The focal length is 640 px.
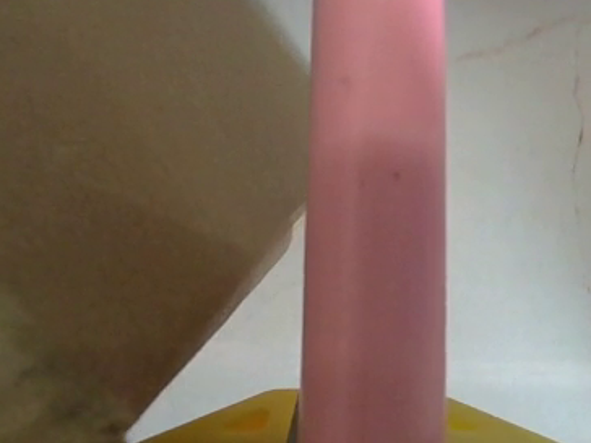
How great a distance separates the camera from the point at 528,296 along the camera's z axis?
19.9cm

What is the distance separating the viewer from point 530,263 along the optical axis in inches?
7.74

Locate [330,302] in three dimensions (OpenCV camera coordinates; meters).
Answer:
(0.003, 0.007, 0.059)

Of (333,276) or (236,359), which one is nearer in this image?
(333,276)

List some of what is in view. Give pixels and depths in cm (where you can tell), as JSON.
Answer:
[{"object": "pink tool handle", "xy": [372, 180], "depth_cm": 5.8}, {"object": "box wall", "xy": [39, 132]}]

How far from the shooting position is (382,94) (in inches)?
2.32

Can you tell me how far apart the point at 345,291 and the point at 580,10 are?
15.9 centimetres

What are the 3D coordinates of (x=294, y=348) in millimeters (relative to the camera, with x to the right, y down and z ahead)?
(0, 43, 218)

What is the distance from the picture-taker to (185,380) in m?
0.228

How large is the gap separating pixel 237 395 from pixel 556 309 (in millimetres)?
111

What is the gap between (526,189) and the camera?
0.630ft

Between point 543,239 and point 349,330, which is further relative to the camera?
point 543,239

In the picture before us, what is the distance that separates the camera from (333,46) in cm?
6.1

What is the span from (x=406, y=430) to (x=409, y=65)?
34mm

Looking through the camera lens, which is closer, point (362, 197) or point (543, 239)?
point (362, 197)

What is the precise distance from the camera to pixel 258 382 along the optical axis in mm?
223

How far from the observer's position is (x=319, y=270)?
60 mm

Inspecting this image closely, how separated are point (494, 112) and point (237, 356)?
117 mm
